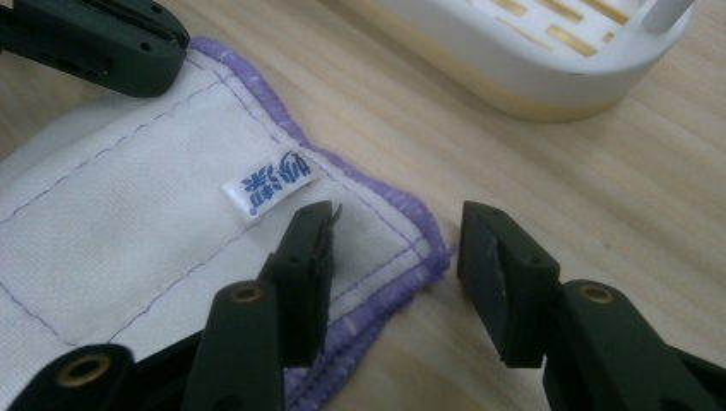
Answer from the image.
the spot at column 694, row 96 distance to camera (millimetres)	124
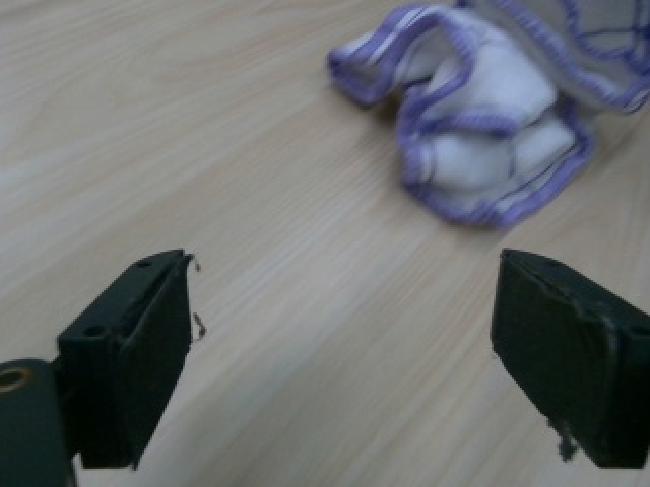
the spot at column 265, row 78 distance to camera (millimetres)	211
